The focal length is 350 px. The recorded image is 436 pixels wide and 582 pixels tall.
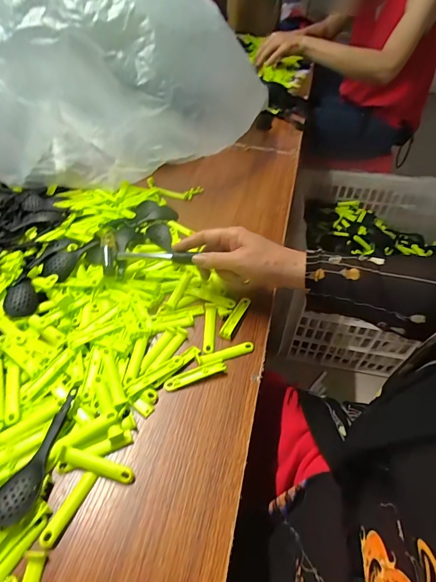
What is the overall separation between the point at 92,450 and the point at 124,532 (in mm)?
80

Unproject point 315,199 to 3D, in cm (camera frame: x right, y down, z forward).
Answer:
(37.4, -34.9, 134.1)

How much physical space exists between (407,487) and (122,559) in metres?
0.242

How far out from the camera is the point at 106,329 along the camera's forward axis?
1.497 feet

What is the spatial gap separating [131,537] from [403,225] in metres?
1.422

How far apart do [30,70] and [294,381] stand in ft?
3.546

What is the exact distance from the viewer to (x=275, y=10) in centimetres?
144.5

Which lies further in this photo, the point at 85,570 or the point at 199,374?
the point at 199,374

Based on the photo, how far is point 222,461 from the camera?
1.182 feet

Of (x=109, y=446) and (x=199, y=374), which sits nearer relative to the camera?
(x=109, y=446)

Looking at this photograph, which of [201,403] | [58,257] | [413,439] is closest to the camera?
[413,439]

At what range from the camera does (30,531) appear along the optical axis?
0.310m

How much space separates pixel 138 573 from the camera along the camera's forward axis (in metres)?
0.298

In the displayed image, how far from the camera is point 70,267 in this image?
0.523 m

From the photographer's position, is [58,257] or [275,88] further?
[275,88]

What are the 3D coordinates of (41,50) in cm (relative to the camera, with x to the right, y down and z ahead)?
(-27.6, -37.5, 54.8)

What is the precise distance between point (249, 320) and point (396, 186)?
1.102 metres

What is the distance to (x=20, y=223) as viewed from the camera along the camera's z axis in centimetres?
57.3

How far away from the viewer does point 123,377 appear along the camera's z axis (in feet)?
1.365

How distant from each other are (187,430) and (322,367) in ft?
3.051

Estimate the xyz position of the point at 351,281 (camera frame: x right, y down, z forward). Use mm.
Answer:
(160, -11, 419)

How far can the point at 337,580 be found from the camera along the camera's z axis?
12.23 inches

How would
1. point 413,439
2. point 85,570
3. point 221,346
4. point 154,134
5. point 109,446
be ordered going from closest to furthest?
point 413,439 → point 85,570 → point 109,446 → point 221,346 → point 154,134
